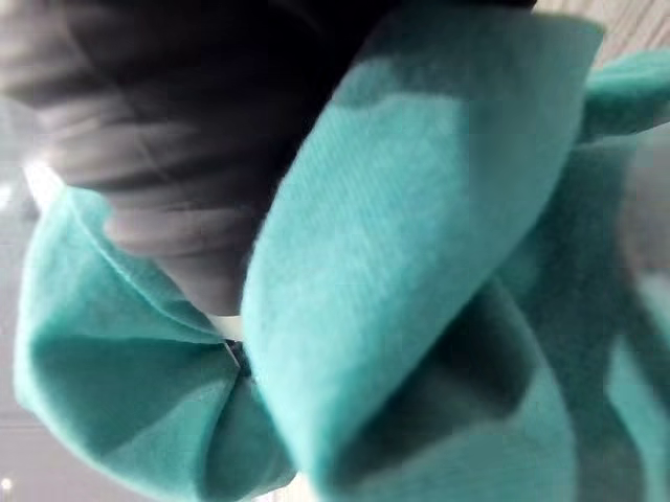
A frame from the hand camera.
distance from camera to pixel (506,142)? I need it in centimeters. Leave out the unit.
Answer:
4.8
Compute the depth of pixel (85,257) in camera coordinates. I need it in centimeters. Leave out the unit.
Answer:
7.2
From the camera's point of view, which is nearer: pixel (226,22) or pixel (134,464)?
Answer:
pixel (226,22)
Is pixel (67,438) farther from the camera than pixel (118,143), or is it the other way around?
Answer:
pixel (67,438)
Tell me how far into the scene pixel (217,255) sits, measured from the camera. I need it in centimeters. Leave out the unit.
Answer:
6.1
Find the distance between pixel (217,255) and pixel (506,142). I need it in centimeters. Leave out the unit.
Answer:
5.2
